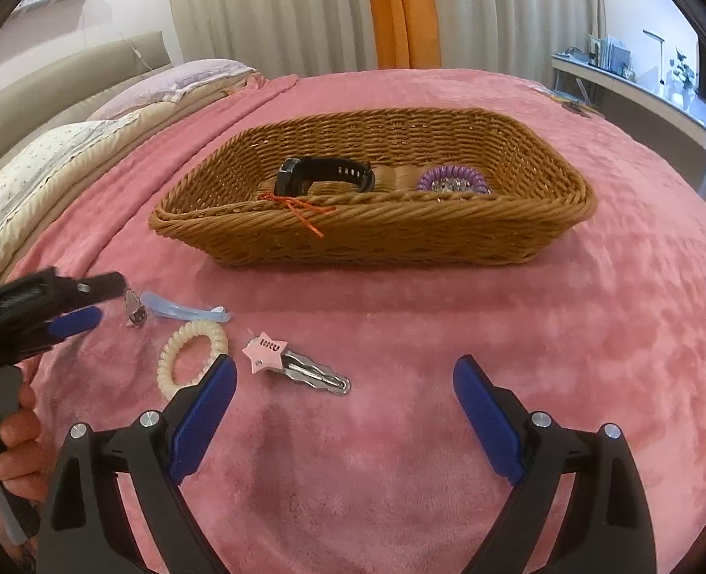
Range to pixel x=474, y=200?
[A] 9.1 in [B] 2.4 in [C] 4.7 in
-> C
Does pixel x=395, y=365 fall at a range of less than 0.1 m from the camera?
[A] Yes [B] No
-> B
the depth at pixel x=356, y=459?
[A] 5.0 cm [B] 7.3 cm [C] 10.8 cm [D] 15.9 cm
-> C
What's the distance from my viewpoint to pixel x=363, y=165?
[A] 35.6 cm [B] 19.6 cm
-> B
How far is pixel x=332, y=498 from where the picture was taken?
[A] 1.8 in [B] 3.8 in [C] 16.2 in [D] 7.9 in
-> B
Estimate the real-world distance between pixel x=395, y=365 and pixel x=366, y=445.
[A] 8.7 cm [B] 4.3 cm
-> B
